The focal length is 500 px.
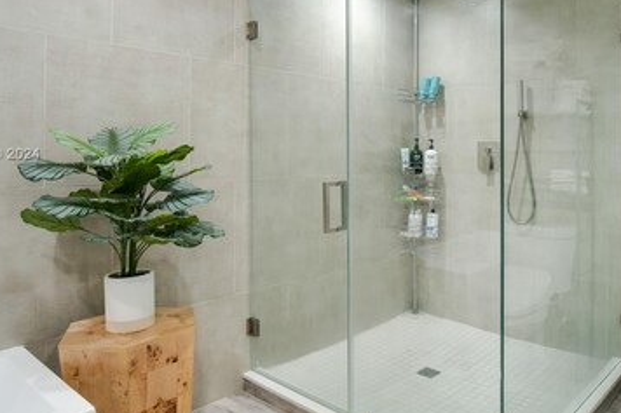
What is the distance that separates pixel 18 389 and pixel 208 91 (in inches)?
55.4

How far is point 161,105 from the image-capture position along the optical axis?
7.69 ft

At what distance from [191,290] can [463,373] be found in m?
1.32

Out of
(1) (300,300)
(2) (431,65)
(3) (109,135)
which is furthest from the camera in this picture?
(1) (300,300)

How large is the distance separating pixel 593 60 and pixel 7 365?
9.02 ft

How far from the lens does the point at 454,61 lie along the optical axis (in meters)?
2.11

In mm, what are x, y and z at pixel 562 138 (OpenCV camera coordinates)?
(1142, -307, 2097)

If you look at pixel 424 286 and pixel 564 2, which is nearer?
pixel 564 2

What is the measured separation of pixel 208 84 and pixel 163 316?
1.10m

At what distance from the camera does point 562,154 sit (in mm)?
2112

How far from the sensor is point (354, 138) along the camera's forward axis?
2.36 metres

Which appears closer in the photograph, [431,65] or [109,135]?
[109,135]

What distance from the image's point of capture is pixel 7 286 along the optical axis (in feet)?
6.69

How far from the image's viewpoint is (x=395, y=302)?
2522 millimetres

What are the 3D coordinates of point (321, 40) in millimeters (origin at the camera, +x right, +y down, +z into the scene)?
(66, -831, 2421)

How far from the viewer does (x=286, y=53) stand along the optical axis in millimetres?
2520

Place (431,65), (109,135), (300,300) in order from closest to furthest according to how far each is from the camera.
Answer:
1. (109,135)
2. (431,65)
3. (300,300)

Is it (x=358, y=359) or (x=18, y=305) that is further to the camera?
(x=358, y=359)

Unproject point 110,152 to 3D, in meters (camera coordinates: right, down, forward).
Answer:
(-0.69, -0.20, 1.85)

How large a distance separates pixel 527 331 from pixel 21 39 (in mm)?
2261

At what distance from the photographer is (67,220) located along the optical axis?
6.08 feet

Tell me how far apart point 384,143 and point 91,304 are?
4.70 feet

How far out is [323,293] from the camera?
257cm
